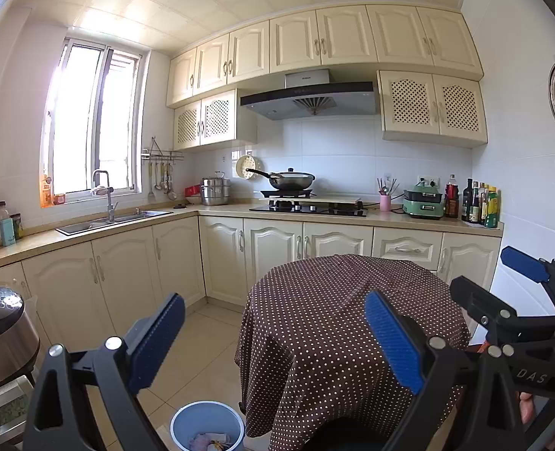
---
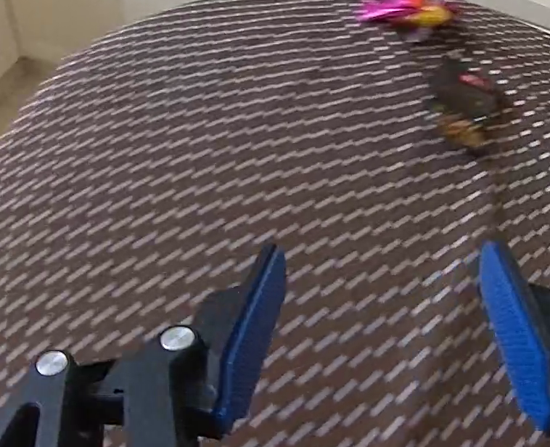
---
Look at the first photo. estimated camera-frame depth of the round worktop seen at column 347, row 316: 458 mm
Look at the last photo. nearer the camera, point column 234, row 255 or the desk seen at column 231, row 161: point column 234, row 255
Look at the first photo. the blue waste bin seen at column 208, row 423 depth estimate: 614 mm
